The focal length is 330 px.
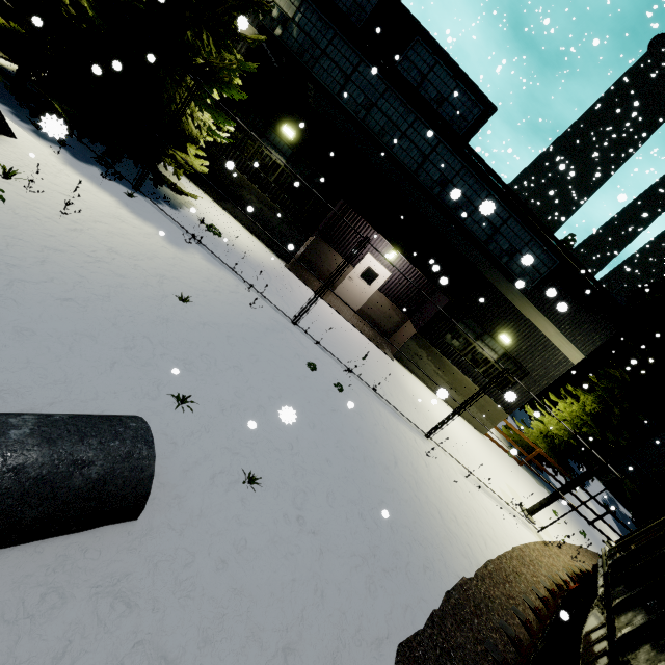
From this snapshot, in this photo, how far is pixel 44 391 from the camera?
3.34m

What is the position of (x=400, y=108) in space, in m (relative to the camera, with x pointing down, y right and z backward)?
(-8.04, 2.45, -11.95)

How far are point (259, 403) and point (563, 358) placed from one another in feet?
46.3

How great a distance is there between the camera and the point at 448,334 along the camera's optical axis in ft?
47.5

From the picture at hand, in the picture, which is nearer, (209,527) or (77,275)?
(209,527)

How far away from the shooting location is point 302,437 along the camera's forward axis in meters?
5.76

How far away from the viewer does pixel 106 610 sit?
248 cm

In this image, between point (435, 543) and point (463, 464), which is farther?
point (463, 464)

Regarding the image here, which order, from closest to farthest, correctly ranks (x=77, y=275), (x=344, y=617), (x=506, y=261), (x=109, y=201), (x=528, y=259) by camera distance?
1. (x=344, y=617)
2. (x=528, y=259)
3. (x=77, y=275)
4. (x=109, y=201)
5. (x=506, y=261)

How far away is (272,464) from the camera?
4793 millimetres

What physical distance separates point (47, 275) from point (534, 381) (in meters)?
16.6

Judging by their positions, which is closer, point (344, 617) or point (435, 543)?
point (344, 617)

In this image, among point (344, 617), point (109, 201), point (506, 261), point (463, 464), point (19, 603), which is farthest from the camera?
point (506, 261)

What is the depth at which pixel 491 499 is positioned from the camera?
10.2m

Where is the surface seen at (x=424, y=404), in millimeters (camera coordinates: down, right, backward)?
(2764, 3520, -12727)

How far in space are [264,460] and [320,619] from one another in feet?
6.27

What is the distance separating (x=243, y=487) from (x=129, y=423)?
1658 mm

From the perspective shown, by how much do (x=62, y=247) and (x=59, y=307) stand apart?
1.47 m

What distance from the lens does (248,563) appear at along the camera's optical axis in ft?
11.4

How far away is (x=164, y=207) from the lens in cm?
923

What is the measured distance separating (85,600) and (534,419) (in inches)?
794

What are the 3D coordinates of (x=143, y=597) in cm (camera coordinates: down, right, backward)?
(215, -152, -269)

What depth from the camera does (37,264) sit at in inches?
178
